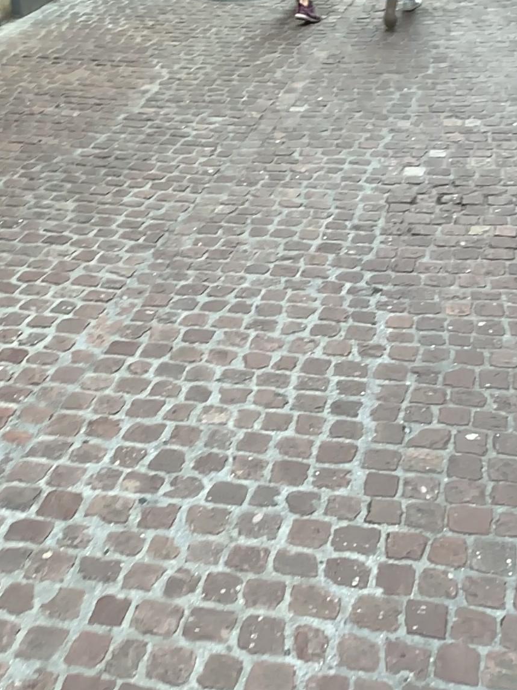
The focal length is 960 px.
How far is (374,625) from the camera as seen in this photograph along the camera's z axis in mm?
1997

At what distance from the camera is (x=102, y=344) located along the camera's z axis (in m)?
3.06

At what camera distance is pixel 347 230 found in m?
3.73

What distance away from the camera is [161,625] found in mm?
2023

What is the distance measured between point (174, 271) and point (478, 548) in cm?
171

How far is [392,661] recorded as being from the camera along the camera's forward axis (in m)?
1.91

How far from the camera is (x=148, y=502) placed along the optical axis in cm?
238

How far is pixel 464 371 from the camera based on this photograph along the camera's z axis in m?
2.82

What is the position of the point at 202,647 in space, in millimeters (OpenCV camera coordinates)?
(-114, 614, 1963)

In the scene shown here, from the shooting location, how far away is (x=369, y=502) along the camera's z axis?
7.66 ft

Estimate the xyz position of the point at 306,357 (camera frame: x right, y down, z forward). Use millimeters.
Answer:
(146, 38, 2929)

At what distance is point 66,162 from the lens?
4533mm

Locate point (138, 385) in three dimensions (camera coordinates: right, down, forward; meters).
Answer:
(-0.35, 0.12, 2.85)

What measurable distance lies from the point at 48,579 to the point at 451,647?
89 centimetres

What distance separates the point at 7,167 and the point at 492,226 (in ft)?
7.42
